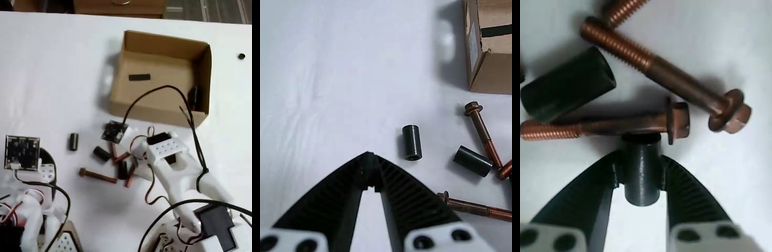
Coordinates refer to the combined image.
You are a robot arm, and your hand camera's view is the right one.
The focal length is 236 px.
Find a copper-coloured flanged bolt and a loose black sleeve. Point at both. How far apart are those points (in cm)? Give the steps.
Copper-coloured flanged bolt: at (610, 125), depth ≈ 10.3 cm
Loose black sleeve: at (568, 84), depth ≈ 8.7 cm
Difference in the image plane ≈ 2.0 cm
Depth difference = 10.3 − 8.7 = 1.6 cm
Straight-line distance = √(difference in the image plane² + depth difference²) = √(2.0² + 1.6²) = 2.6 cm
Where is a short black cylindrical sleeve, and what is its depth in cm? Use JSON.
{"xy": [642, 176], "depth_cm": 10.4}
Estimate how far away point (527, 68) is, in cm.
9.6
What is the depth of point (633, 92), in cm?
10.5
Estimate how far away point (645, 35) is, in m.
0.09
